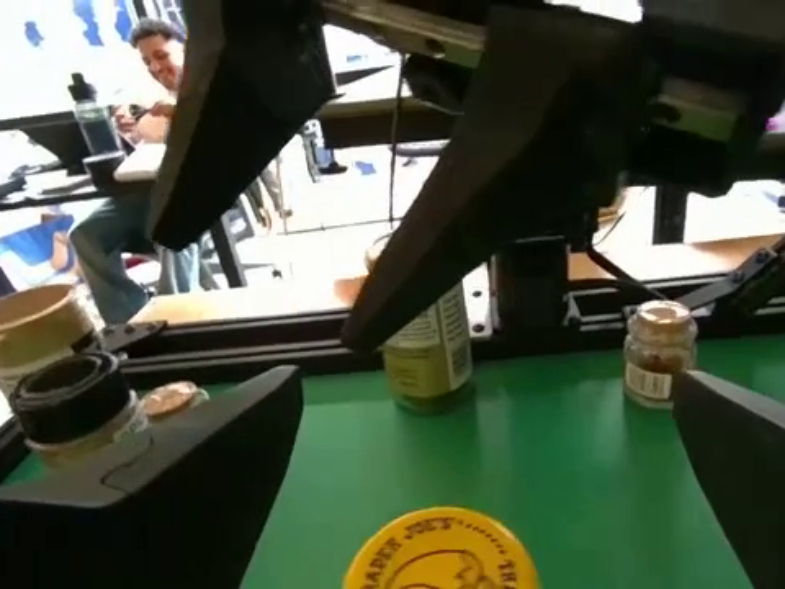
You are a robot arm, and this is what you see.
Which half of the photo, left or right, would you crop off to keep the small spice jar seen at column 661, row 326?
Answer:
left
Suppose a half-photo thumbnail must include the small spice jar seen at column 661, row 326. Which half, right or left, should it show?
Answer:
right
